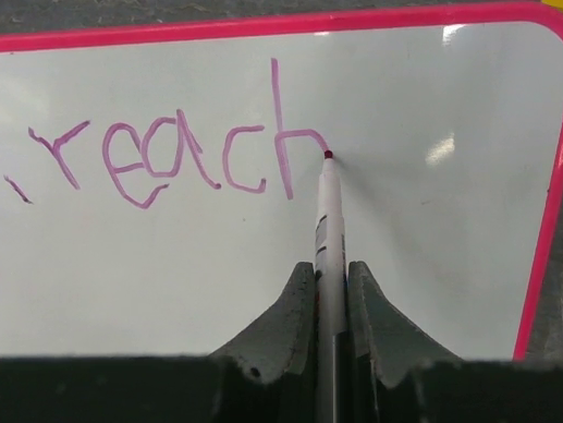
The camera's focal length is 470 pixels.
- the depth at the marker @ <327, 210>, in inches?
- 6.4 in
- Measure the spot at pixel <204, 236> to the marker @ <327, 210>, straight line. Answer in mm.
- 78 mm
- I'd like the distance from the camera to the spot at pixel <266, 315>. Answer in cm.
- 9.9 cm
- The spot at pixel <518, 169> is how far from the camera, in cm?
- 16.9 cm
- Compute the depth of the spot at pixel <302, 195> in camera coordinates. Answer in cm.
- 19.8 cm
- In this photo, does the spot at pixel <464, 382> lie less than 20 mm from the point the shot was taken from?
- No
